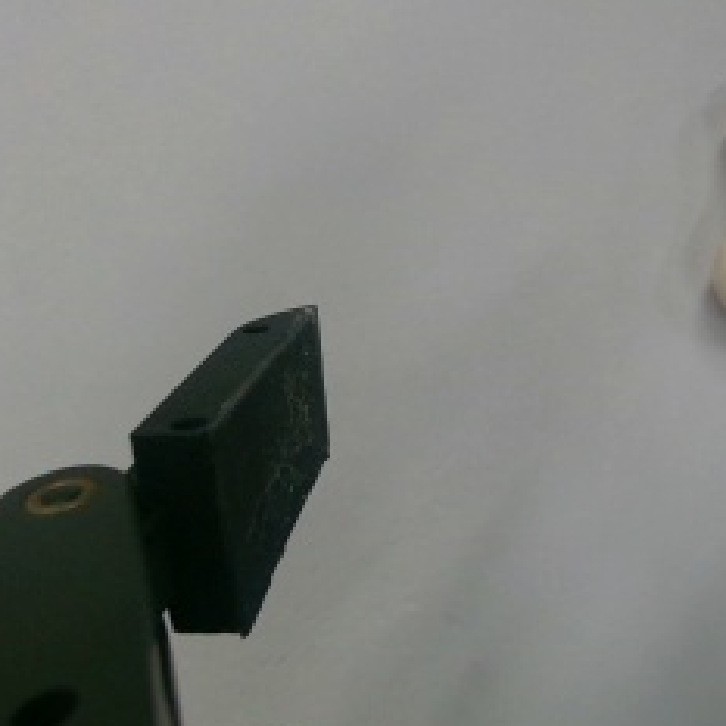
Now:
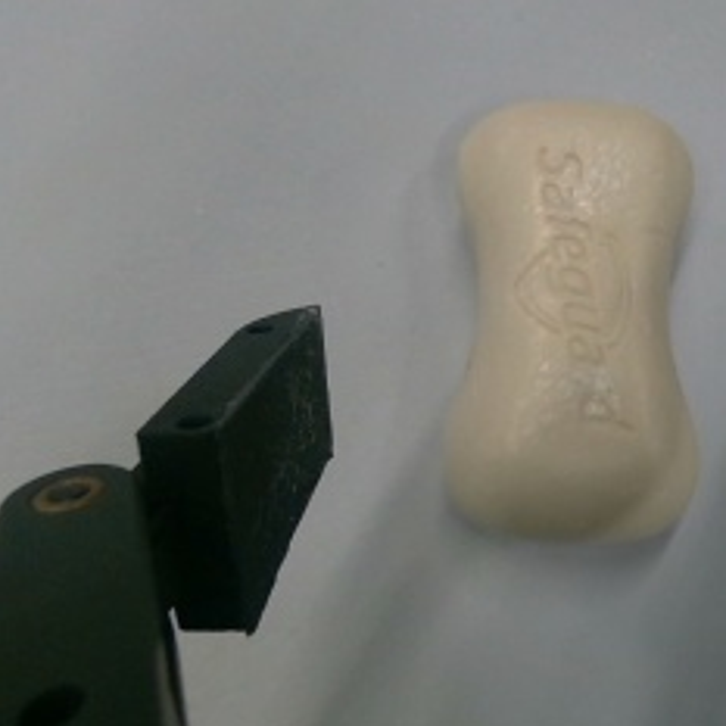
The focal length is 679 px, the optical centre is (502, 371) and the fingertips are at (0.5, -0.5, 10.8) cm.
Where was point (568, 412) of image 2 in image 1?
out of view
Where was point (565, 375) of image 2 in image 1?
out of view
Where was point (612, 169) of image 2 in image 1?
out of view
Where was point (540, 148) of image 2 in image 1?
out of view
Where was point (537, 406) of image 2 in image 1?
out of view
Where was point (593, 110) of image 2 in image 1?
out of view
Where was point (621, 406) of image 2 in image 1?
out of view
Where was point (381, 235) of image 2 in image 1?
[666, 144]
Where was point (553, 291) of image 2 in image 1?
out of view
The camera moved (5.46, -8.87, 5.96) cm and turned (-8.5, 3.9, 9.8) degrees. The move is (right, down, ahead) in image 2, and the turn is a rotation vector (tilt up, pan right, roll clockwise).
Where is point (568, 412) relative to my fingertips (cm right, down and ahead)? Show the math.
Match in image 1: out of view, so can't triangulate
Estimated depth ≈ 12.7 cm
Right of the camera = (x - centre x) × depth / focal length = (568 - 502) × 12.7 / 679 = 1.2 cm
Down from the camera = (y - centre y) × depth / focal length = (412 - 371) × 12.7 / 679 = 0.8 cm
Offset = (right, down, depth) - fingertips = (1.2, 0.8, 12.7) - (0.5, -0.5, 10.8) = (0.7, 1.3, 1.9) cm
Is that point where the fingertips would close? maybe
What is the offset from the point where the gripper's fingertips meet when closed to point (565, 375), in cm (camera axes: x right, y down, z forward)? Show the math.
Match in image 1: out of view, so can't triangulate
Estimated depth ≈ 12.9 cm
Right of the camera = (x - centre x) × depth / focal length = (565 - 502) × 12.9 / 679 = 1.2 cm
Down from the camera = (y - centre y) × depth / focal length = (375 - 371) × 12.9 / 679 = 0.1 cm
Offset = (right, down, depth) - fingertips = (1.2, 0.1, 12.9) - (0.5, -0.5, 10.8) = (0.7, 0.6, 2.1) cm
Is that point where the fingertips would close? no
